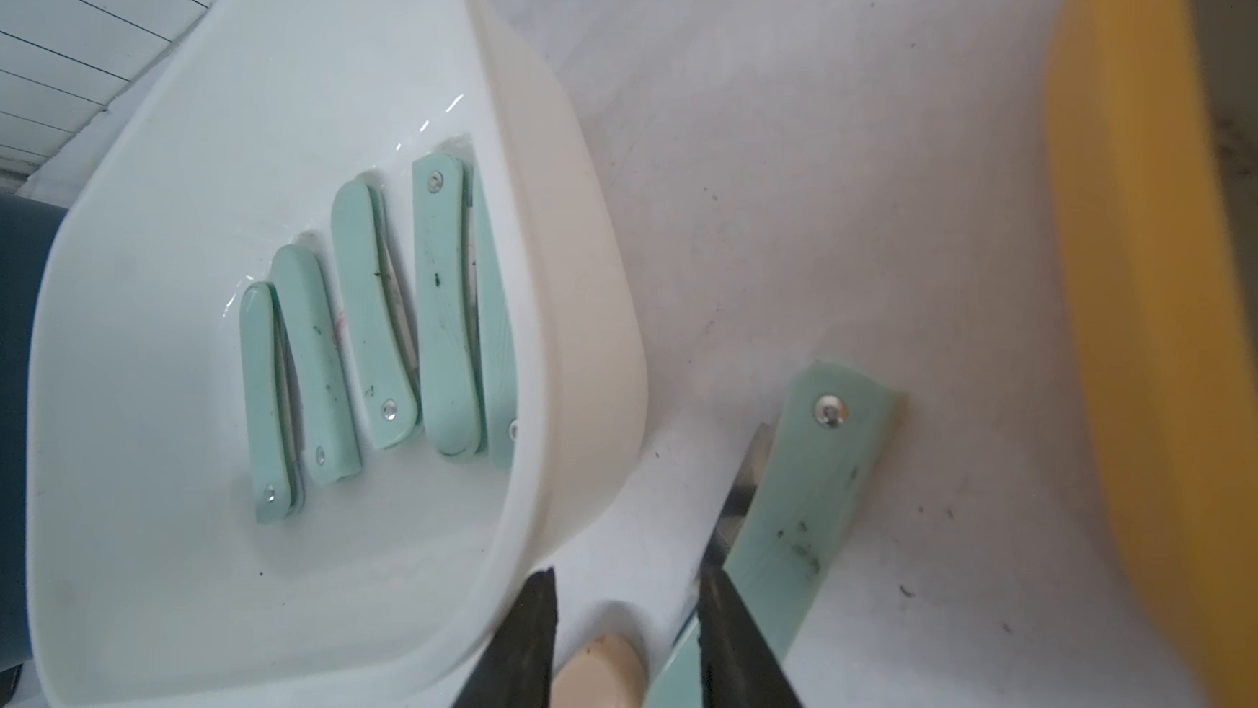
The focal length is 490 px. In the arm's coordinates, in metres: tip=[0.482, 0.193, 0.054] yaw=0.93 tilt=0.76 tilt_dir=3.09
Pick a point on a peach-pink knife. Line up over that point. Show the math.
Peach-pink knife: at (596, 696)
Going straight down, the gripper lands at: (688, 553)
Error right in the image ≈ -0.021 m
Error up in the image ≈ -0.032 m
Image right, in the arm's axes = (cos(yaw), sin(yaw)) = (cos(0.93), sin(0.93)) = (0.598, 0.802)
Image up, in the arm's axes = (-sin(yaw), cos(yaw)) = (-0.802, 0.598)
Move = error right * image right + error up * image up = -0.021 * (0.598, 0.802) + (-0.032) * (-0.802, 0.598) = (0.013, -0.036) m
Target = tip + move = (0.482, 0.193) + (0.013, -0.036) = (0.495, 0.157) m
Length of the move = sqrt(0.013^2 + (-0.036)^2) = 0.038 m
Lined up before moving (within 0.02 m)? 0.038 >= 0.02, so no
